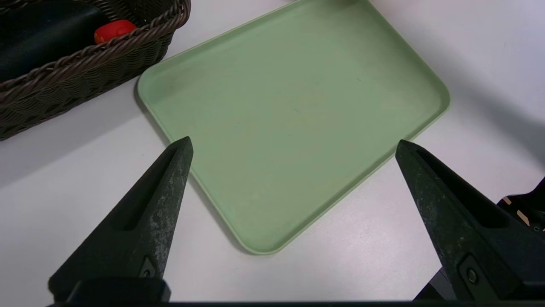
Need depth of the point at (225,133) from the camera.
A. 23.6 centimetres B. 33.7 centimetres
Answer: B
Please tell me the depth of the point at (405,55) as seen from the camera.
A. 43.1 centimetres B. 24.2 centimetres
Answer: A
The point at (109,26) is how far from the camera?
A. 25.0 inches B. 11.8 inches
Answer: B
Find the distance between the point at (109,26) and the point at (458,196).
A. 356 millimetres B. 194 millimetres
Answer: A
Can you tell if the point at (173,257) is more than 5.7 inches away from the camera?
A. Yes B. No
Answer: A
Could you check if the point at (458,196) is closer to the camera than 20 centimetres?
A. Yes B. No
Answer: A
